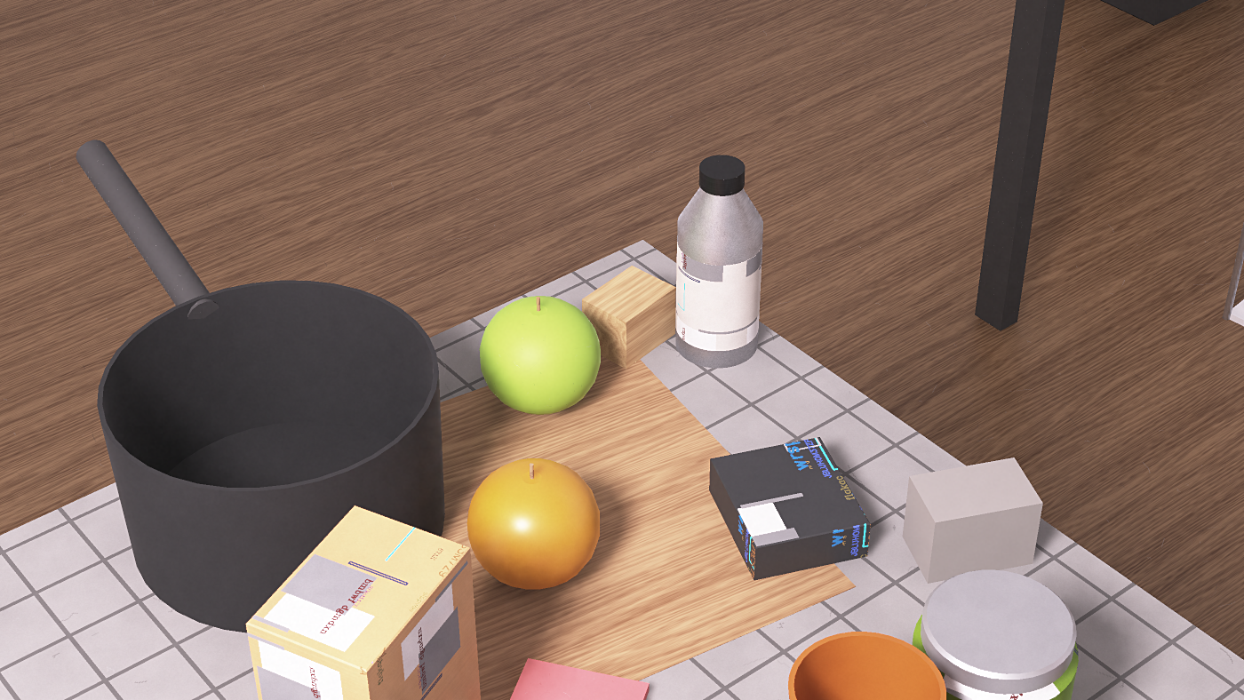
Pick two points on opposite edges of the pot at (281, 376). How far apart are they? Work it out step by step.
Actual size ~ 20.1 cm
Opposite edges: (97, 392), (437, 364)
Apparent size = sqrt((437 - 97)**2 + (392 - 364)**2) = 341 px
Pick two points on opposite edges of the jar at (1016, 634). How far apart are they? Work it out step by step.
Actual size ~ 8.3 cm
Opposite edges: (913, 634), (1075, 634)
Apparent size = 1075 - 913 = 162 px
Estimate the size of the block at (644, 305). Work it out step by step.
Actual size ~ 6.3 cm
Opposite edges: (598, 337), (673, 287)
Apparent size = sqrt((673 - 598)**2 + (337 - 287)**2) = 90 px
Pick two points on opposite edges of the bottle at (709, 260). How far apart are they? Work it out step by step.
Actual size ~ 5.6 cm
Opposite edges: (677, 260), (761, 262)
Apparent size = sqrt((761 - 677)**2 + (262 - 260)**2) = 84 px
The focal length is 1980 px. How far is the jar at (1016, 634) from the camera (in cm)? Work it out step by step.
Distance = focal length * actual size / apparent size = 1980 * 8.3 / 162 = 101.4 cm
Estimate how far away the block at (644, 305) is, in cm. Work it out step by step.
Distance = focal length * actual size / apparent size = 1980 * 6.3 / 90 = 138.6 cm
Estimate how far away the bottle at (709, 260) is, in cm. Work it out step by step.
Distance = focal length * actual size / apparent size = 1980 * 5.6 / 84 = 132.0 cm
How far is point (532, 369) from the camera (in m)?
1.279
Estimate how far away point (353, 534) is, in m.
1.010
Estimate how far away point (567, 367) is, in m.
1.283
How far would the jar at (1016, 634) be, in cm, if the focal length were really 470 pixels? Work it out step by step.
Distance = focal length * actual size / apparent size = 470 * 8.3 / 162 = 24.1 cm
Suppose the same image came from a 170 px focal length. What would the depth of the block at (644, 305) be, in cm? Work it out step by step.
Distance = focal length * actual size / apparent size = 170 * 6.3 / 90 = 11.9 cm
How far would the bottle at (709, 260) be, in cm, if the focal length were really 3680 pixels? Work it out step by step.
Distance = focal length * actual size / apparent size = 3680 * 5.6 / 84 = 245.3 cm
